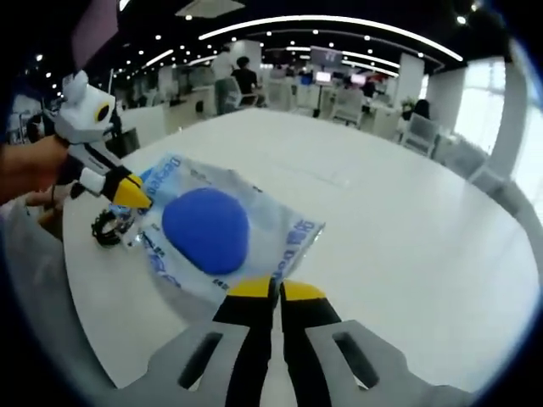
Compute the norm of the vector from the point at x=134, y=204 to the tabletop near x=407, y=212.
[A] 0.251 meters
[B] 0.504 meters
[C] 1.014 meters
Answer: [B] 0.504 meters
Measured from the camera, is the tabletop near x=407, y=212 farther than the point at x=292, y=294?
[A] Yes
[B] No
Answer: [A] Yes
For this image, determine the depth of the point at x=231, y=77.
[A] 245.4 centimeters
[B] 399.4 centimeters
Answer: [A] 245.4 centimeters
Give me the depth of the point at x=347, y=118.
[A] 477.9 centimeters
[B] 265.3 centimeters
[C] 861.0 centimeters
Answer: [B] 265.3 centimeters
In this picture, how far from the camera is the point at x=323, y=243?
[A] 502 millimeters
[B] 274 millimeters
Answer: [B] 274 millimeters
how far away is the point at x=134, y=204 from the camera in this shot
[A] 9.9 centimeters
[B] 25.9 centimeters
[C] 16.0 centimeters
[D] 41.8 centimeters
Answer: [C] 16.0 centimeters
